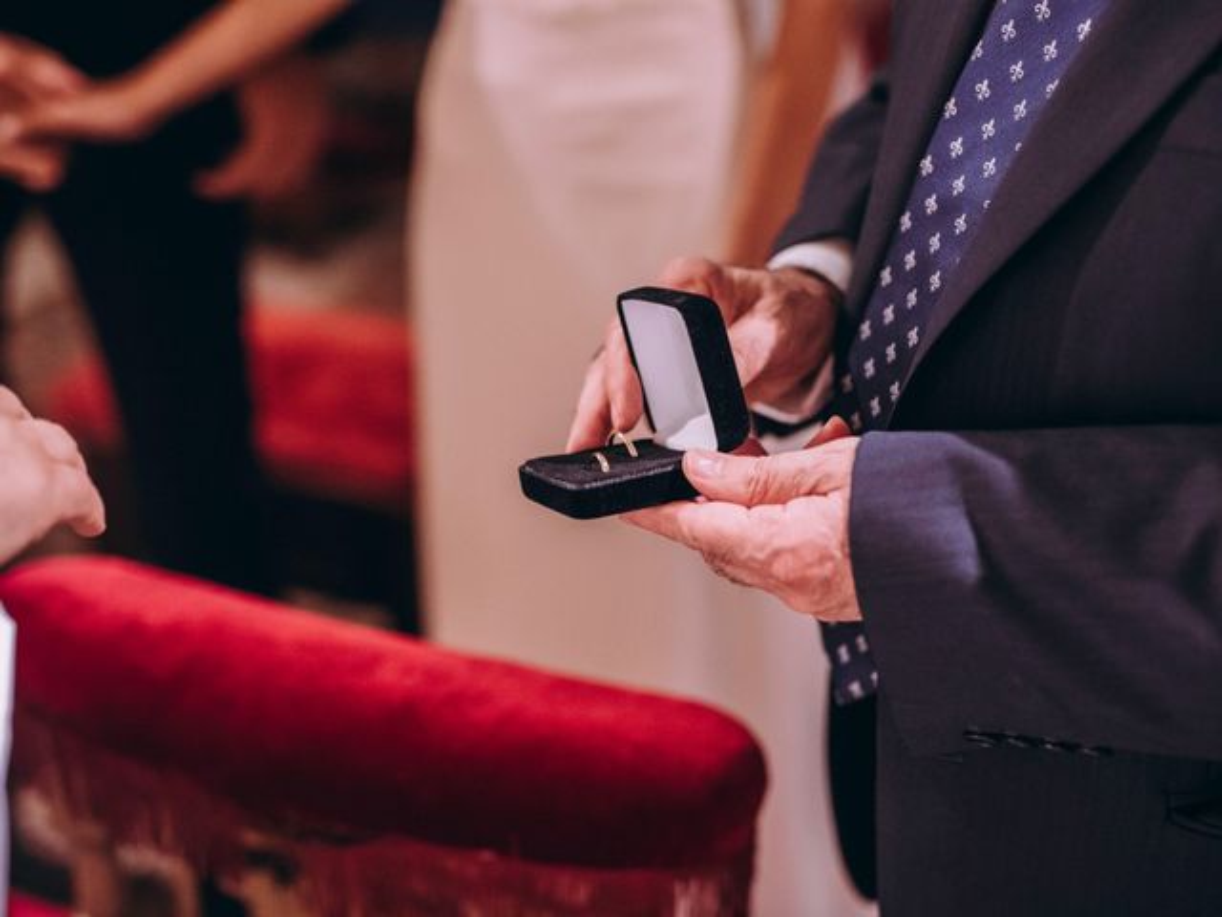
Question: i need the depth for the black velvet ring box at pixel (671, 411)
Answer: about 89.3 centimeters

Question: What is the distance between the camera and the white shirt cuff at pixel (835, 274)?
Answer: about 99.1 centimeters

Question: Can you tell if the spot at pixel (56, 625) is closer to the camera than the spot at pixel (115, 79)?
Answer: yes

